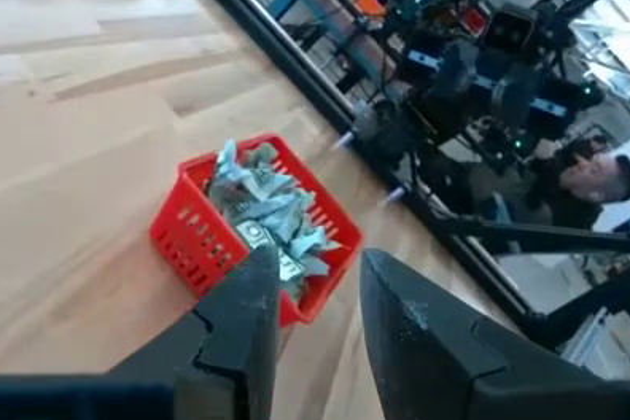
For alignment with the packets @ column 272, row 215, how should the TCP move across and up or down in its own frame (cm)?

1.5 cm left / 7.3 cm down

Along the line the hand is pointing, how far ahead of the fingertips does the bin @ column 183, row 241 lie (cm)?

17.8 cm

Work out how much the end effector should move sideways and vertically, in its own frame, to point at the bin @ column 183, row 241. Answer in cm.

6.7 cm left / 7.8 cm down

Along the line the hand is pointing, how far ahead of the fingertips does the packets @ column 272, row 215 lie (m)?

0.204 m

